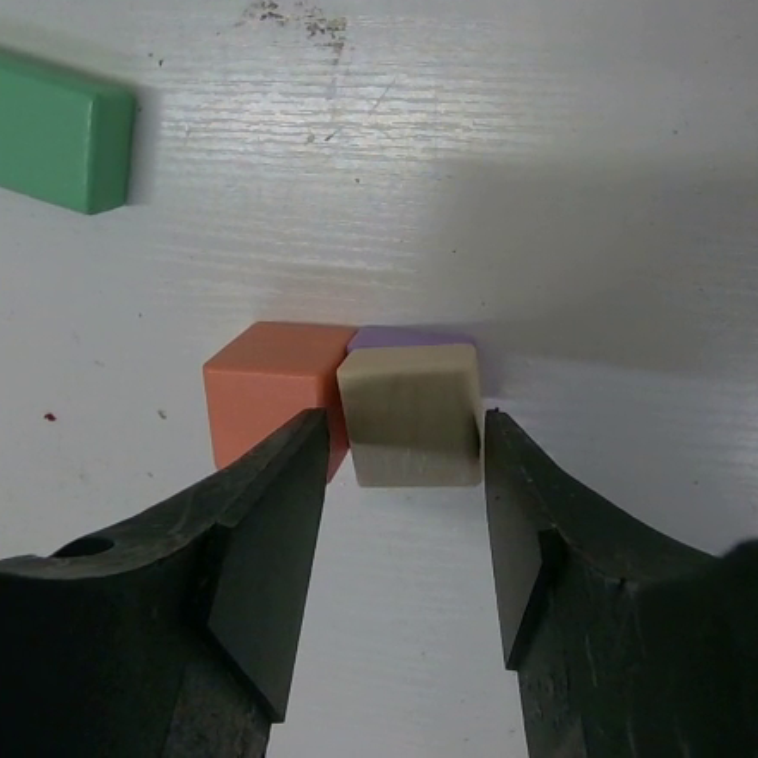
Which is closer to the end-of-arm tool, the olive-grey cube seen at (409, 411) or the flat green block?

olive-grey cube

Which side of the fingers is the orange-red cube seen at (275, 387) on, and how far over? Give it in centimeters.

left by 2.9

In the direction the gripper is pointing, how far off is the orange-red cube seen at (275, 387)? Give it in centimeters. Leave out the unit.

0.8

